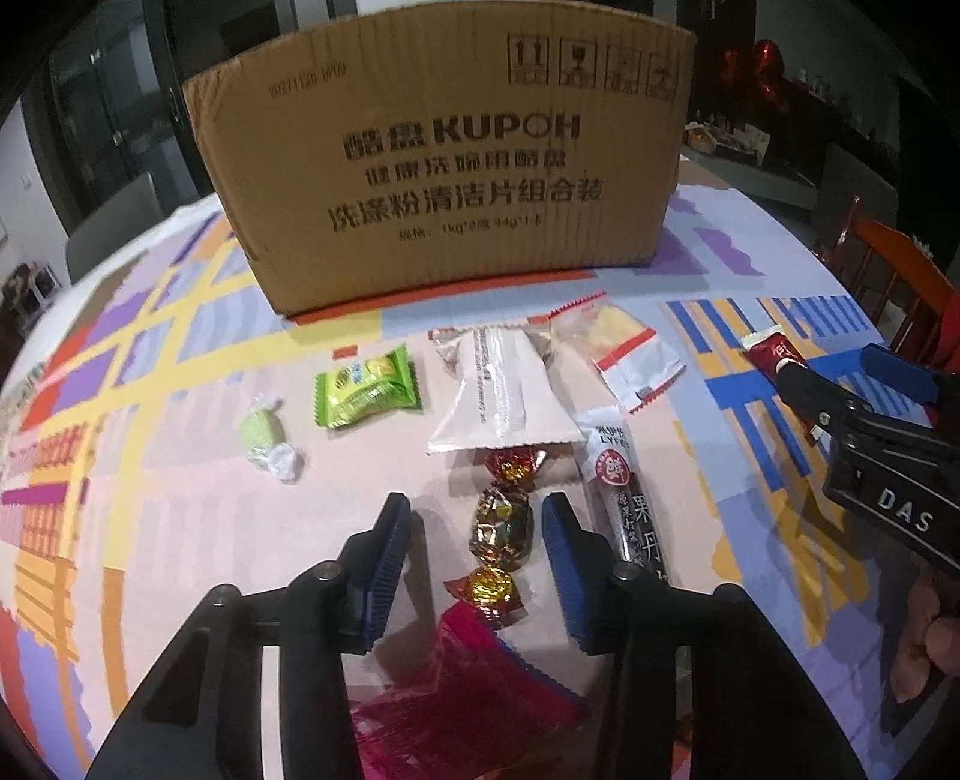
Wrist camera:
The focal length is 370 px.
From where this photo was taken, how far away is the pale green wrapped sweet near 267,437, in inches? approx. 5.5 in
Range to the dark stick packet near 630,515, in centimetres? approx. 10.6 cm
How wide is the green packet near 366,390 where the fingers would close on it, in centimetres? approx. 2.5 cm
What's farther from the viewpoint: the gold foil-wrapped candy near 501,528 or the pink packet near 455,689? the gold foil-wrapped candy
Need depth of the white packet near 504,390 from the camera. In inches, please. approx. 4.8 in
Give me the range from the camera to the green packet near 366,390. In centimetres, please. approx. 14.7 cm
